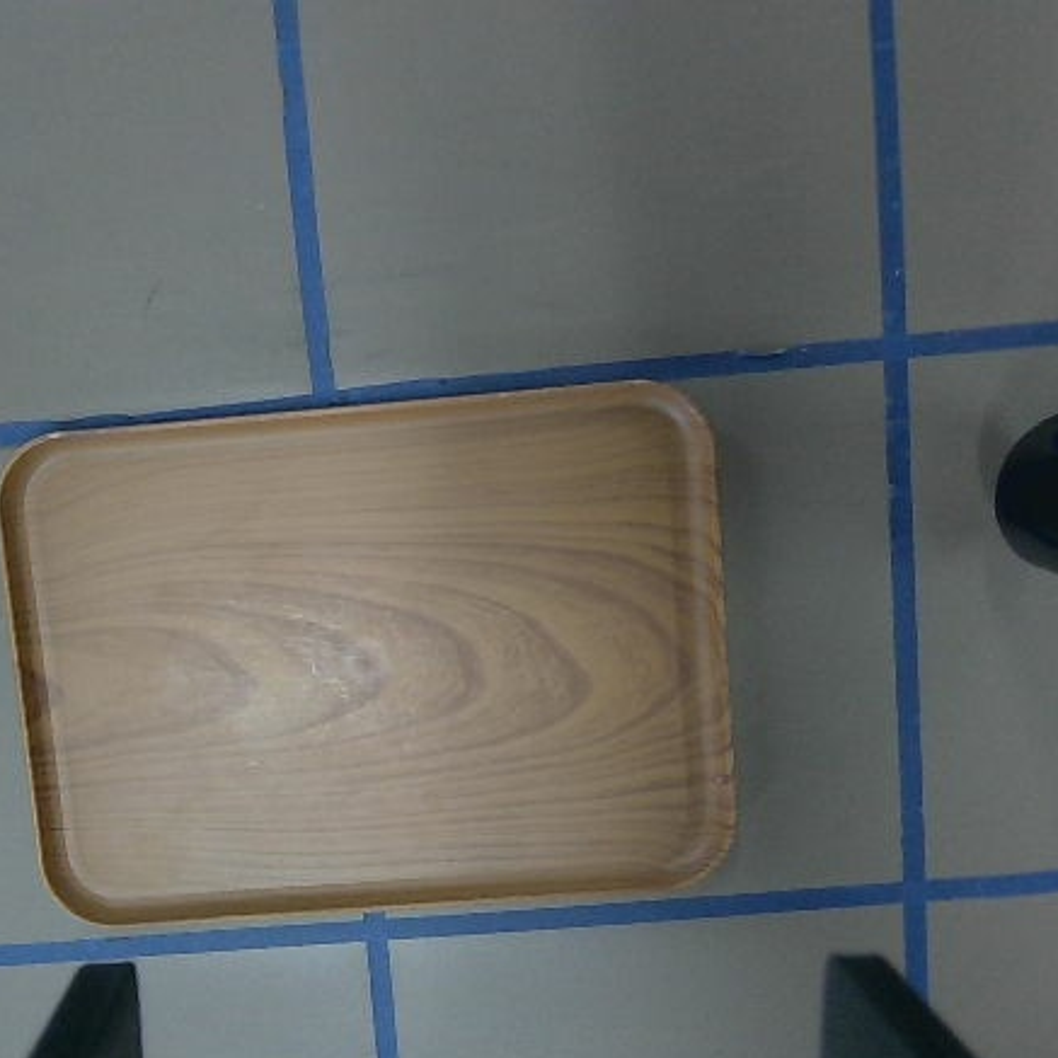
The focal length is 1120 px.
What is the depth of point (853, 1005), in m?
0.137
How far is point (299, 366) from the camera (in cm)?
48.6
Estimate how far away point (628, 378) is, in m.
0.481
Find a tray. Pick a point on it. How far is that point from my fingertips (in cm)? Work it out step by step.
Where the fingertips would meet: pixel (473, 988), depth: about 16.0 cm
Tray: pixel (369, 657), depth: about 49.8 cm
Forward = object depth - fingertip depth = 49.8 - 16.0 = 33.8 cm
Right of the fingertips: about -2.0 cm
Down from the fingertips: about -2.6 cm
Total distance = sqrt(forward^2 + right^2 + down^2) = sqrt(33.8^2 + (-2.0)^2 + (-2.6)^2) = 34.0 cm
